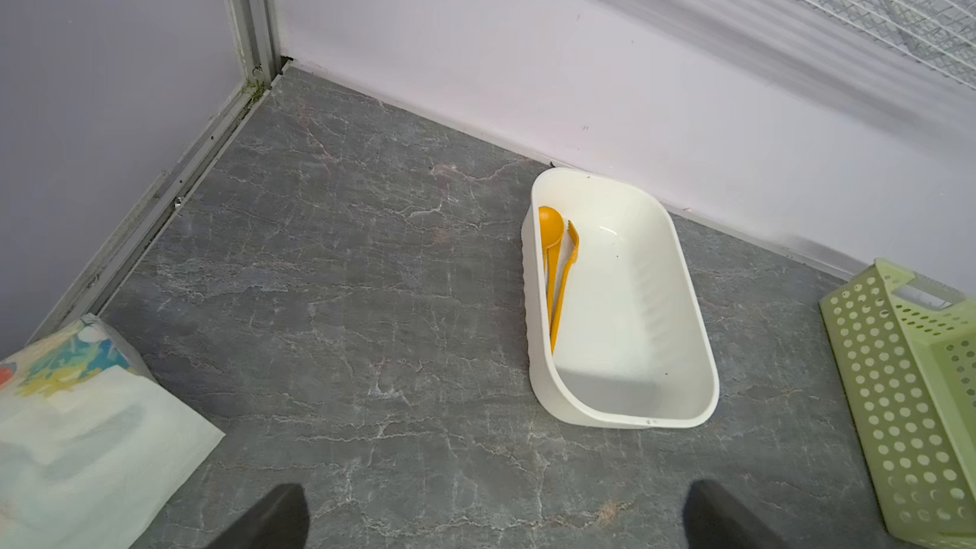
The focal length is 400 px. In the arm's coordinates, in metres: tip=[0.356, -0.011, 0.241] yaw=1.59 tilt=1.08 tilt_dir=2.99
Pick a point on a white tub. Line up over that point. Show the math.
White tub: pixel (628, 371)
Where the gripper would land: (386, 548)
Offset right in the image: about 0.217 m
Offset up in the image: about 0.139 m
Image right, in the arm's axes = (cos(yaw), sin(yaw)) = (cos(1.59), sin(1.59)) = (-0.019, 1.000)
Image up, in the arm's axes = (-sin(yaw), cos(yaw)) = (-1.000, -0.019)
Move = offset right * image right + offset up * image up = 0.217 * (-0.019, 1.000) + 0.139 * (-1.000, -0.019) = (-0.143, 0.214) m
Target = tip + move = (0.356, -0.011) + (-0.143, 0.214) = (0.213, 0.203) m
Distance to move = sqrt((-0.143)^2 + 0.214^2) = 0.257 m
Lined up already (within 0.02 m)? 0.257 >= 0.02, so no
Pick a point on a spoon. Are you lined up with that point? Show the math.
Spoon: pixel (572, 259)
Where the gripper would land: (386, 548)
Offset right in the image: about 0.162 m
Offset up in the image: about 0.245 m
Image right, in the arm's axes = (cos(yaw), sin(yaw)) = (cos(1.59), sin(1.59)) = (-0.019, 1.000)
Image up, in the arm's axes = (-sin(yaw), cos(yaw)) = (-1.000, -0.019)
Move = offset right * image right + offset up * image up = 0.162 * (-0.019, 1.000) + 0.245 * (-1.000, -0.019) = (-0.248, 0.157) m
Target = tip + move = (0.356, -0.011) + (-0.248, 0.157) = (0.108, 0.146) m
Distance to move = sqrt((-0.248)^2 + 0.157^2) = 0.294 m
Lined up (within 0.02 m)? 0.294 >= 0.02, so no
